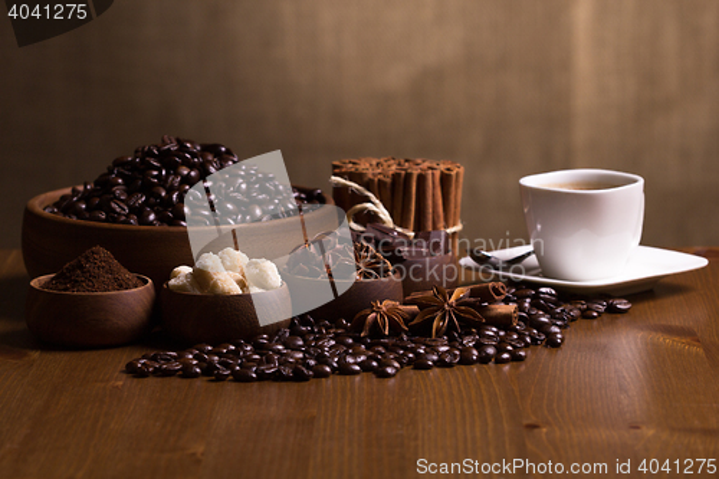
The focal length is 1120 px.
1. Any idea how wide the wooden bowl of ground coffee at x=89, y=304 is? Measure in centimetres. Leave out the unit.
6.6
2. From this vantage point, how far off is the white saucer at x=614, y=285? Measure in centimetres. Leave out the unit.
66.0
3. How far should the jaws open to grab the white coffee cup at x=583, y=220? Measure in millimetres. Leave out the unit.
70
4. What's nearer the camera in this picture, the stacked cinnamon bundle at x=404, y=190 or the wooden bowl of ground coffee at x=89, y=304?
wooden bowl of ground coffee
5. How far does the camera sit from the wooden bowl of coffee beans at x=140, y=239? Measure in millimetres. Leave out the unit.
616
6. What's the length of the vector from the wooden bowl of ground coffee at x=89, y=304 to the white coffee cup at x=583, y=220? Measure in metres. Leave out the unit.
0.289
